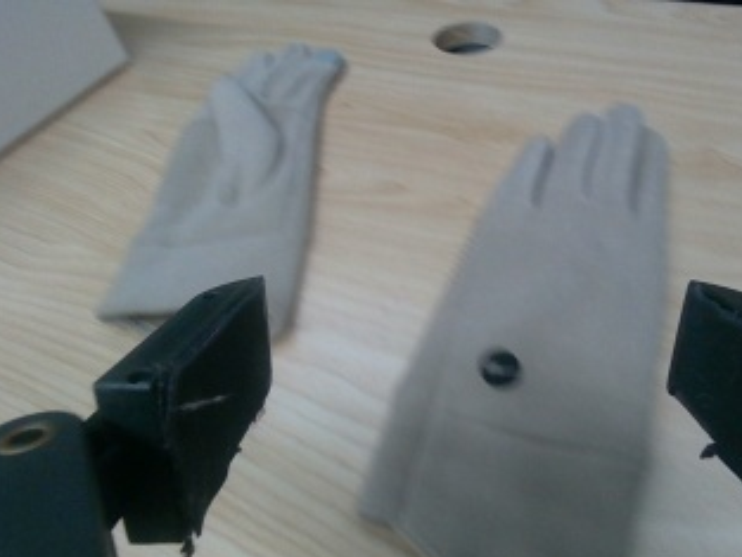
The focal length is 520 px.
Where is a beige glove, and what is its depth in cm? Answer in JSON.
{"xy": [506, 479], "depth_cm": 16.5}
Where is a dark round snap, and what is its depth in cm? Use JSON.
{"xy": [499, 363], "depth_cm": 18.6}
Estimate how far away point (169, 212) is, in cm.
27.9
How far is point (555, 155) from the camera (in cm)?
25.4
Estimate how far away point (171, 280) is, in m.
0.248
